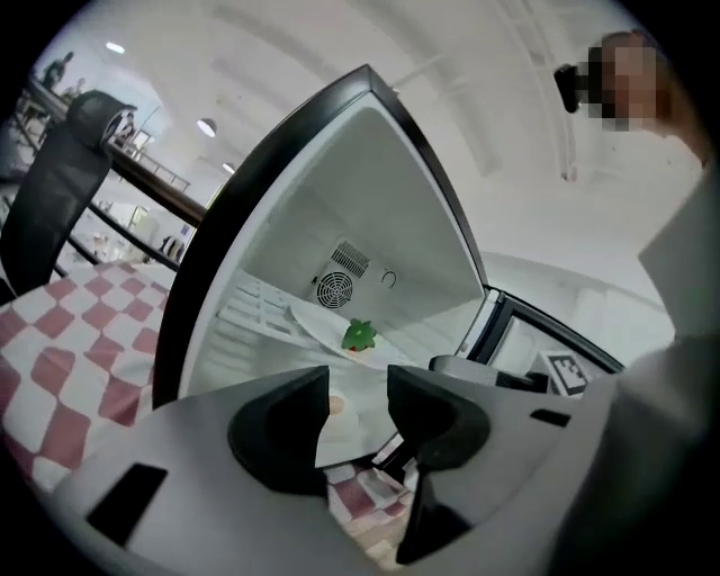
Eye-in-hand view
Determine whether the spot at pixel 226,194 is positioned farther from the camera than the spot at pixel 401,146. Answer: No
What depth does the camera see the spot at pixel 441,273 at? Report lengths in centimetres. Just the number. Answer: 30.8
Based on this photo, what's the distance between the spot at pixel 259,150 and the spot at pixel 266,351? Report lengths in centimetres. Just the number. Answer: 34.6
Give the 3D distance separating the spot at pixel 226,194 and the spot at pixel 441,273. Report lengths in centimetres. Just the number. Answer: 33.1
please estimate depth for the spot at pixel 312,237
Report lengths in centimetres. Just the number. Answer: 29.6
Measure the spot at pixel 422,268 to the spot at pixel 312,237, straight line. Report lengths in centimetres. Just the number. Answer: 22.5
